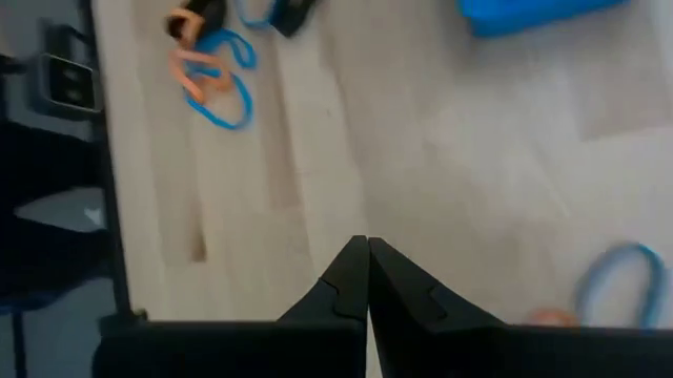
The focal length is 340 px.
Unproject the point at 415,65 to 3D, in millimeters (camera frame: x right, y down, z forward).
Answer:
(54, -87, 235)

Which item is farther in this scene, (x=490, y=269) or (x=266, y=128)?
(x=266, y=128)

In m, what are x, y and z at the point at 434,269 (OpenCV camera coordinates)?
(0.065, 0.052, 0.228)

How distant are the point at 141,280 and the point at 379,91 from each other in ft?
0.866

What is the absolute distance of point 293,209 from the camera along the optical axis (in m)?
0.261

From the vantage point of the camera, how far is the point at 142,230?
30.6 centimetres

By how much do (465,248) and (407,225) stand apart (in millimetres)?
40

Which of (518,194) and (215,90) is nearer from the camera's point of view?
(518,194)

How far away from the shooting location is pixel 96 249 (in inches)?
12.65

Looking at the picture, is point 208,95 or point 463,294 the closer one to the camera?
point 463,294

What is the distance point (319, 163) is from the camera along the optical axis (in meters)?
0.255

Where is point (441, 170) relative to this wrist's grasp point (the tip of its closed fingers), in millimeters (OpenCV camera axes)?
(59, -33, 119)

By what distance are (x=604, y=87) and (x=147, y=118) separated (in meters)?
0.348

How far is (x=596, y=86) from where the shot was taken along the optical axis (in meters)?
0.202

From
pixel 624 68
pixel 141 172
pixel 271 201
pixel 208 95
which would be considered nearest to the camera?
pixel 624 68

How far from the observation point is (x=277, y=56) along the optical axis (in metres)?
0.269

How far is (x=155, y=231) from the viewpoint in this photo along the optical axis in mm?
302

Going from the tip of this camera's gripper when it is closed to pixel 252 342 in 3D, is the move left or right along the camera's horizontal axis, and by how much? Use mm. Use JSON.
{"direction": "left", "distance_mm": 19}

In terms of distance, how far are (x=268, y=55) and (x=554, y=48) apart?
0.200 metres

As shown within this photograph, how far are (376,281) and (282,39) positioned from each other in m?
0.238

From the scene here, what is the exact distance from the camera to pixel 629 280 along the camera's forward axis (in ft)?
0.637

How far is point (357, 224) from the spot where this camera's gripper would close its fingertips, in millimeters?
136

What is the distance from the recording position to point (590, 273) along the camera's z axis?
20.0 cm

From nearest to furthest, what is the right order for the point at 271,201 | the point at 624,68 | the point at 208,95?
the point at 624,68 → the point at 271,201 → the point at 208,95

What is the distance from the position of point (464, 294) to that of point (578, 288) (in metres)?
0.065

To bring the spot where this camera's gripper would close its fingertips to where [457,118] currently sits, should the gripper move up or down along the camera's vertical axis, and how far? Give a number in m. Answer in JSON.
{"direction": "up", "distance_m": 0.068}

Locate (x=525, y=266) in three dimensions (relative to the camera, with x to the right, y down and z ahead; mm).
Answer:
(117, 46, 211)
